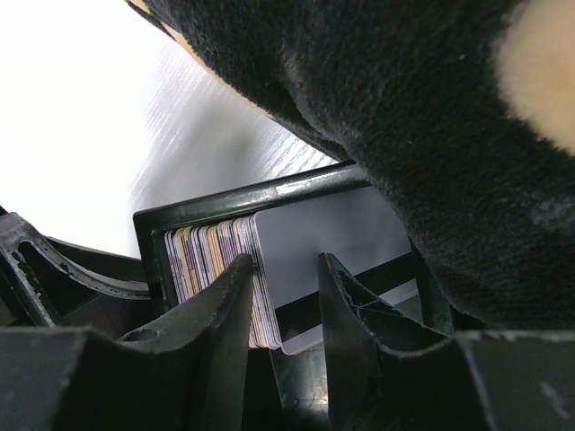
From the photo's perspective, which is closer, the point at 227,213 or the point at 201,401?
the point at 201,401

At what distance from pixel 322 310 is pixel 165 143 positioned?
0.534ft

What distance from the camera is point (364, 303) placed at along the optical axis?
3.67 inches

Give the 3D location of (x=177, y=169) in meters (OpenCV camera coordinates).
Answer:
(-0.070, -0.029, 0.246)

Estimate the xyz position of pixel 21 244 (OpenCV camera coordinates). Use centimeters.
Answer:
(-8.4, 0.9, 12.1)

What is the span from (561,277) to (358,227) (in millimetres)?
86

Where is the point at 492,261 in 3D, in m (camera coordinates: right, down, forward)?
(0.046, 0.010, 0.086)

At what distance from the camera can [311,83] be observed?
0.256 ft

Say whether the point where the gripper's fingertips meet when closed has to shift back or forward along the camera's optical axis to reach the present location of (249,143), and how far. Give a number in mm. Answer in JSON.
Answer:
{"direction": "forward", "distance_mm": 77}

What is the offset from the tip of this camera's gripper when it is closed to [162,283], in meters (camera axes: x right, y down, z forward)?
(-0.052, 0.011, 0.015)

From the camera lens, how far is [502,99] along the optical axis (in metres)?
0.054

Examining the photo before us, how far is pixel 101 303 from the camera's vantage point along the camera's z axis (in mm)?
151

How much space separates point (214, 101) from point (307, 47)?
168 mm

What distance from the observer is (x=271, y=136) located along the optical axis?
22.2cm

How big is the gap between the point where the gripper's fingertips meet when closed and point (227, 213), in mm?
29

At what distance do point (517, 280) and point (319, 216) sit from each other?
3.01 inches

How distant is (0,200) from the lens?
0.999 feet

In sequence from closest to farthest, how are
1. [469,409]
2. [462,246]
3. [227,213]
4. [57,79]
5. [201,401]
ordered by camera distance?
1. [469,409]
2. [201,401]
3. [462,246]
4. [227,213]
5. [57,79]

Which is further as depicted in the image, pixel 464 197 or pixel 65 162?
pixel 65 162

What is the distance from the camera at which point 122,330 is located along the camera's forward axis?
0.165m

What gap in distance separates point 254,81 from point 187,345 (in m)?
0.072

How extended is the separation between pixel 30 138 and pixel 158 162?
11.5 centimetres

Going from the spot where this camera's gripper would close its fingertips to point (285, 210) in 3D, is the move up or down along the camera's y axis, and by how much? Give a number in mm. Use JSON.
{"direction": "up", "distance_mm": 19}

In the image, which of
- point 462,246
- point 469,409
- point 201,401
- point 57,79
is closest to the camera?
point 469,409

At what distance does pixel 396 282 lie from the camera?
16.9 centimetres

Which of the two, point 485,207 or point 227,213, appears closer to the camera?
point 485,207

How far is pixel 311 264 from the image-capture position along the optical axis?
150 millimetres
